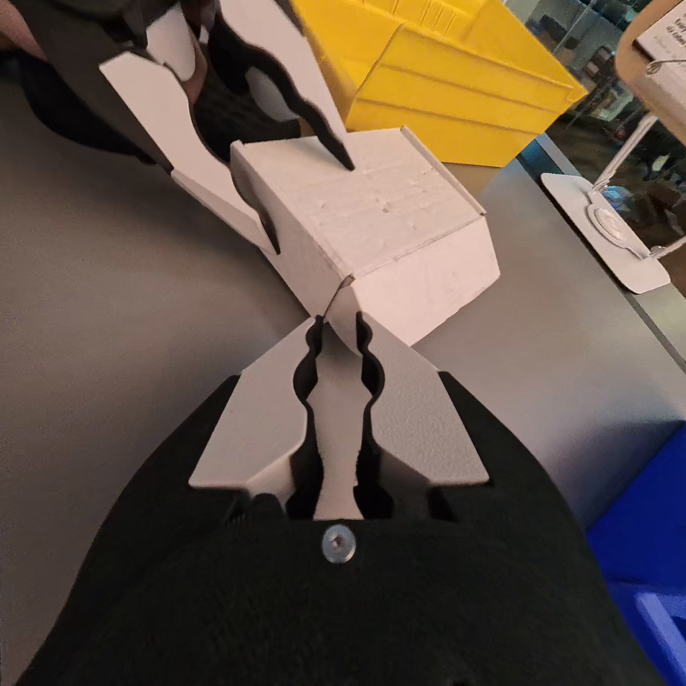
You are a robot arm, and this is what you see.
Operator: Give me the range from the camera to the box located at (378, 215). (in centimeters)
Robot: 18
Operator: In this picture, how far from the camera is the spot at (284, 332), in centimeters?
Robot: 18
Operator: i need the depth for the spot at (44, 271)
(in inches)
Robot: 6
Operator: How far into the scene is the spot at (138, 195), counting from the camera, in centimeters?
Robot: 19
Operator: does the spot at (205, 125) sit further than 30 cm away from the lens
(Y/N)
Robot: N
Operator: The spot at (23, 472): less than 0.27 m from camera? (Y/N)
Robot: Y
